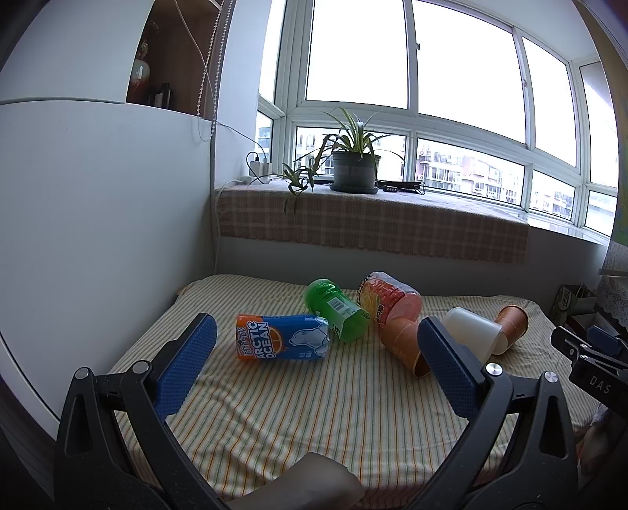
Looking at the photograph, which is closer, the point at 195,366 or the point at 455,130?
the point at 195,366

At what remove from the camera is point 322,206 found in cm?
58.1

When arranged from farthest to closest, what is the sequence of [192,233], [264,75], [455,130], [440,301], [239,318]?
1. [455,130]
2. [264,75]
3. [192,233]
4. [440,301]
5. [239,318]

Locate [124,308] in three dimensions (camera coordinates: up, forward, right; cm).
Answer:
(-11.2, 33.4, -35.2)

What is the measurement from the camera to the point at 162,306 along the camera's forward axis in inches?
17.55

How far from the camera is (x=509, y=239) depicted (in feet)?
1.729

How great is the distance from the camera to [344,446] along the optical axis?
184mm

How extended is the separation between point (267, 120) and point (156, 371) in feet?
4.069

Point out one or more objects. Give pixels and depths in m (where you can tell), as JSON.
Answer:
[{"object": "white wall", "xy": [98, 235]}, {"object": "blue cup", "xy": [281, 337], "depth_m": 0.287}, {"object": "pink-orange cup", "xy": [402, 341], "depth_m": 0.292}, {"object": "green cup", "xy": [336, 309], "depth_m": 0.352}]

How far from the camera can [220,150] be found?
602 mm

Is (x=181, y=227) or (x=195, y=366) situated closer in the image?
(x=195, y=366)

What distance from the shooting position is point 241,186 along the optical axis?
2.097 ft

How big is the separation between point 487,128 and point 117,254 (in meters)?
1.768

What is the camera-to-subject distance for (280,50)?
1.022 meters

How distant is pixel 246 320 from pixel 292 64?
1.361 m

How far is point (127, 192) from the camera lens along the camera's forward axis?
326 mm

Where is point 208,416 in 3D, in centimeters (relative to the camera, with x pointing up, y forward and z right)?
(-18.7, 20.1, -11.9)

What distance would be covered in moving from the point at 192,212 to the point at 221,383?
430 mm
